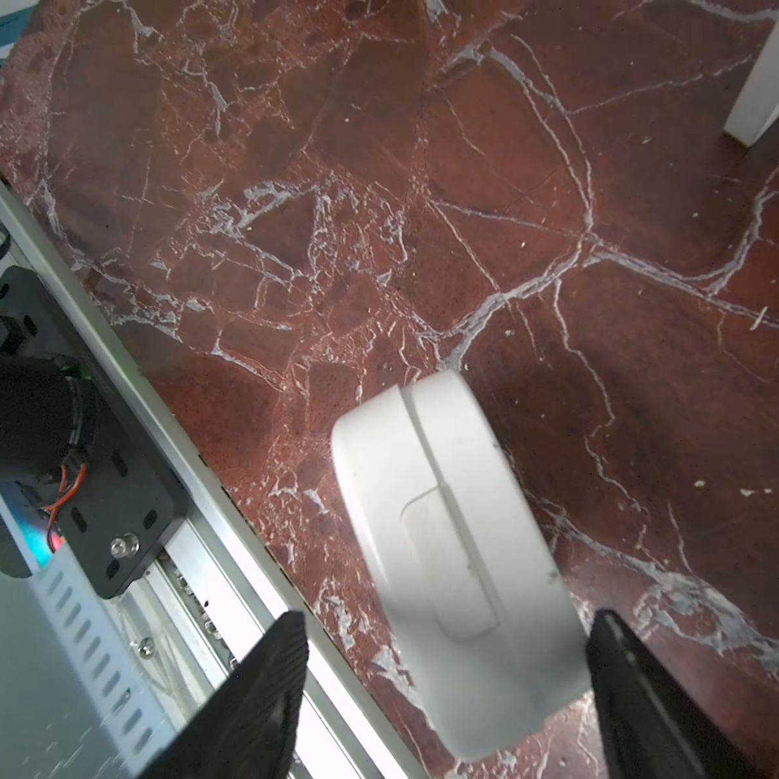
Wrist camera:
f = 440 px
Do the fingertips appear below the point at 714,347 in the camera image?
yes
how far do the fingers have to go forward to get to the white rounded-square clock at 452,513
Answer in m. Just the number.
0.014
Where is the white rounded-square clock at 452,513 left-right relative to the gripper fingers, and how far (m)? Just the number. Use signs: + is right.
+0.001
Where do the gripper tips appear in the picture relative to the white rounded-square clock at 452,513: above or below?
below
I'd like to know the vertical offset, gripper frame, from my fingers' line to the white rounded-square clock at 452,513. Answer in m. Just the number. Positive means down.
-0.019
